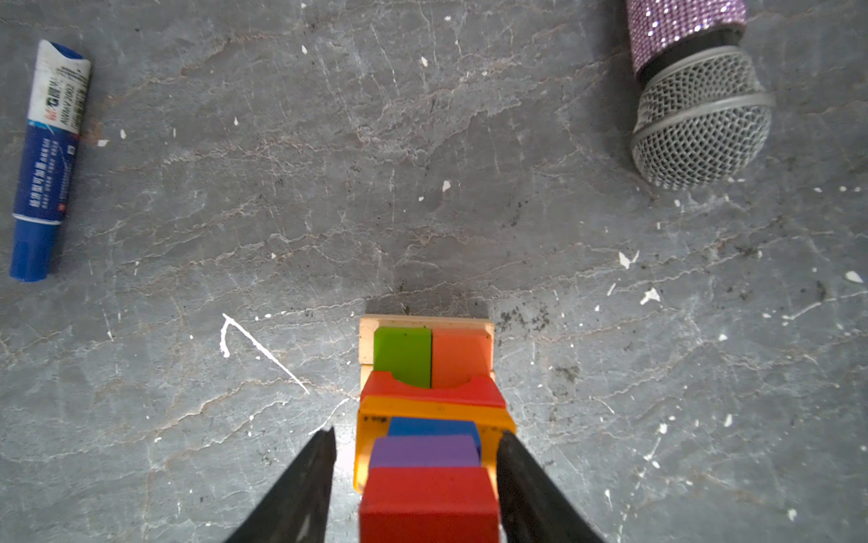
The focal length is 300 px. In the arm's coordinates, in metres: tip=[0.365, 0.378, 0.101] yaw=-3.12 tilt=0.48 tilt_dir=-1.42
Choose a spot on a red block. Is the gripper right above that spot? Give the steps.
Red block: pixel (420, 504)
Spot straight below the gripper: (412, 445)
Gap right in the picture ≈ 0.003 m
Gap up in the picture ≈ 0.000 m
Picture right, in the arm's axes = (cos(yaw), sin(yaw)) = (cos(-3.12), sin(-3.12)) = (-1.000, -0.022)
Picture up, in the arm's axes = (-sin(yaw), cos(yaw)) = (0.022, -1.000)
Move = gap right × picture right + gap up × picture up = 0.003 × (-1.000, -0.022) + 0.000 × (0.022, -1.000) = (-0.003, 0.000) m
New position = tip + move = (0.365, 0.378) + (-0.003, 0.000) = (0.362, 0.378) m
Length of the move = √((-0.003)² + 0.000²) = 0.003 m
Lined up (within 0.02 m)? 0.003 < 0.02, so yes
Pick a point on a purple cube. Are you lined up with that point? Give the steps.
Purple cube: pixel (408, 451)
Spot straight below the gripper: (412, 445)
Gap right in the picture ≈ -0.001 m
Gap up in the picture ≈ 0.002 m
Picture right, in the arm's axes = (cos(yaw), sin(yaw)) = (cos(-3.12), sin(-3.12)) = (-1.000, -0.022)
Picture up, in the arm's axes = (-sin(yaw), cos(yaw)) = (0.022, -1.000)
Move = gap right × picture right + gap up × picture up = -0.001 × (-1.000, -0.022) + 0.002 × (0.022, -1.000) = (0.001, -0.002) m
New position = tip + move = (0.365, 0.378) + (0.001, -0.002) = (0.366, 0.376) m
Length of the move = √(0.001² + (-0.002)²) = 0.002 m
Lined up (within 0.02 m)? 0.002 < 0.02, so yes
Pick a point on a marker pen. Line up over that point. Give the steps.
Marker pen: pixel (61, 74)
Spot straight below the gripper: (412, 445)
Gap right in the picture ≈ -0.206 m
Gap up in the picture ≈ 0.157 m
Picture right, in the arm's axes = (cos(yaw), sin(yaw)) = (cos(-3.12), sin(-3.12)) = (-1.000, -0.022)
Picture up, in the arm's axes = (-sin(yaw), cos(yaw)) = (0.022, -1.000)
Move = gap right × picture right + gap up × picture up = -0.206 × (-1.000, -0.022) + 0.157 × (0.022, -1.000) = (0.209, -0.152) m
New position = tip + move = (0.365, 0.378) + (0.209, -0.152) = (0.574, 0.226) m
Length of the move = √(0.209² + (-0.152)²) = 0.258 m
Lined up to begin with (within 0.02 m)? 0.258 ≥ 0.02, so no
